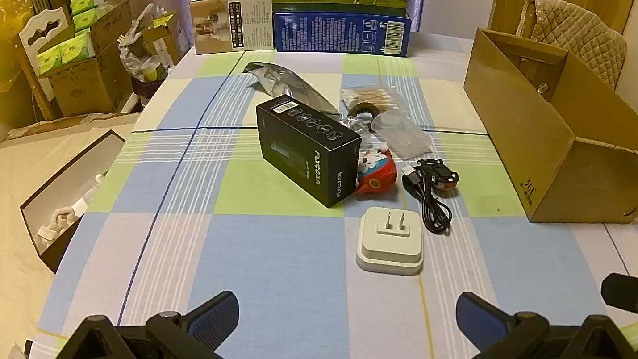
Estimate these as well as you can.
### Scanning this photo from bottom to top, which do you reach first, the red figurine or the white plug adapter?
the white plug adapter

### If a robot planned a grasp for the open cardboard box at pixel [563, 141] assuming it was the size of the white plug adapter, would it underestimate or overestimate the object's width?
underestimate

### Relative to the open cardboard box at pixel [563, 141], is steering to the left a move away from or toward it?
away from

